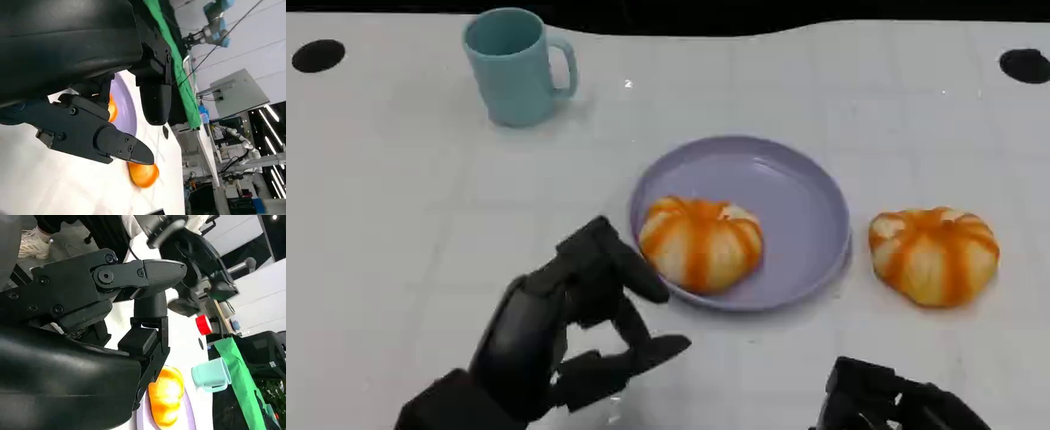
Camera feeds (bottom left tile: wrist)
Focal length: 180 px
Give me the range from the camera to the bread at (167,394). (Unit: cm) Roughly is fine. 30 cm
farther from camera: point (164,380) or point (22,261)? Point (22,261)
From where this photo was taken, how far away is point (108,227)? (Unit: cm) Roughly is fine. 73 cm
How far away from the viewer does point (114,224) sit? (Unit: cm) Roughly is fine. 72 cm
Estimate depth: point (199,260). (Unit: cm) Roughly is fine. 22 cm
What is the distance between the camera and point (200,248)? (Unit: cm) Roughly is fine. 21 cm
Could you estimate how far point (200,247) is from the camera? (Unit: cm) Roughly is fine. 21 cm
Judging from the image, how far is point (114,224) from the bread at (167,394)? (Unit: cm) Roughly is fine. 70 cm
